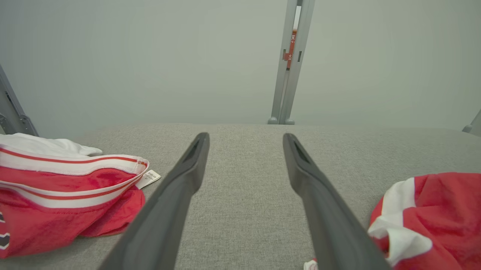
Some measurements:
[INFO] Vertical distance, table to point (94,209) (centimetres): 3
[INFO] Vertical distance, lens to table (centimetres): 20
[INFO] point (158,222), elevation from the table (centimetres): 14
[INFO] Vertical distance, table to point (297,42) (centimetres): 15
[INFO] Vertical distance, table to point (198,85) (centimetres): 0
